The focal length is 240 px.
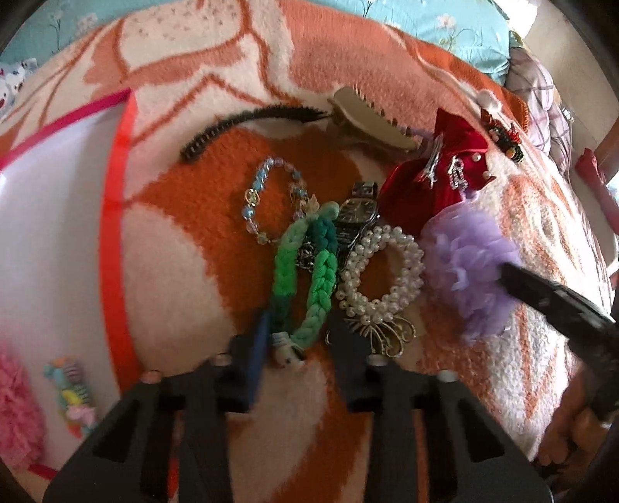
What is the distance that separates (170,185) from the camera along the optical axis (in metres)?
0.135

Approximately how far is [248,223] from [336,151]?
103mm

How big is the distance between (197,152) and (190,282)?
8.7cm

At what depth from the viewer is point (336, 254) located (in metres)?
0.133

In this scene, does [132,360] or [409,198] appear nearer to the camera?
[132,360]

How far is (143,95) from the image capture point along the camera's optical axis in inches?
6.31

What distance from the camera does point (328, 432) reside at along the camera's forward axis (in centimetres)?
10.1

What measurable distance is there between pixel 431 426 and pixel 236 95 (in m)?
0.267

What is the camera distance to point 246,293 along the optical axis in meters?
0.125

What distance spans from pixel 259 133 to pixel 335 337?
0.165 meters

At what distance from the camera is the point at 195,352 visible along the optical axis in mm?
103

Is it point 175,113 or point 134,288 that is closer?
point 134,288

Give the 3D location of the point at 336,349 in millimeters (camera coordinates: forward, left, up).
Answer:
(87, -15, -37)

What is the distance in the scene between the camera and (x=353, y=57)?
0.787 ft

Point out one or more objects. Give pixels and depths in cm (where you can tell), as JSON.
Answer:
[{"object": "pearl bracelet", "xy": [381, 271]}, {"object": "gold brooch", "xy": [382, 336], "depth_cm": 12.2}, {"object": "watch", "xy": [356, 216], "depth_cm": 15.1}, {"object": "blue bead bracelet", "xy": [270, 201]}, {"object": "black comb", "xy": [243, 118], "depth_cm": 15.8}, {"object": "pastel clip", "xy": [76, 391]}]

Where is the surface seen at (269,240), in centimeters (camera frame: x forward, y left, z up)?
(14.2, 1.7, 0.8)

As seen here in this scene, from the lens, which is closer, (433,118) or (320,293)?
(320,293)

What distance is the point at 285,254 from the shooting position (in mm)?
129
